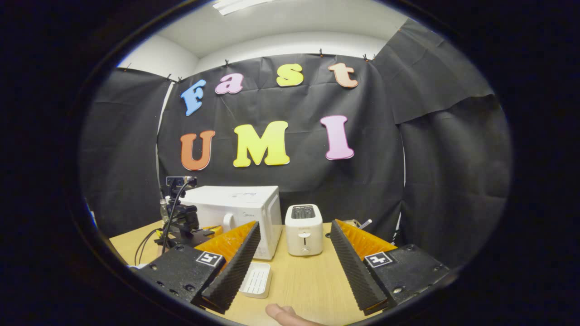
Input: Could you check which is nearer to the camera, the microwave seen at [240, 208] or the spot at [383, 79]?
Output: The microwave seen at [240, 208] sits closer.
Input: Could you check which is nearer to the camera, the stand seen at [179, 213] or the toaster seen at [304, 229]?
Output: The stand sits closer.
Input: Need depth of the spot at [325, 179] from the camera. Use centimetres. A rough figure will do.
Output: About 80 centimetres from the camera.
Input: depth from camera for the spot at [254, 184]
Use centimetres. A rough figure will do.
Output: The camera is 85 centimetres from the spot at [254, 184].
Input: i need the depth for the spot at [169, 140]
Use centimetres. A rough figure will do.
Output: 79 centimetres from the camera.
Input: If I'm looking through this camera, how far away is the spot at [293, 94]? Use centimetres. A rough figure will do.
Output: Around 84 centimetres.
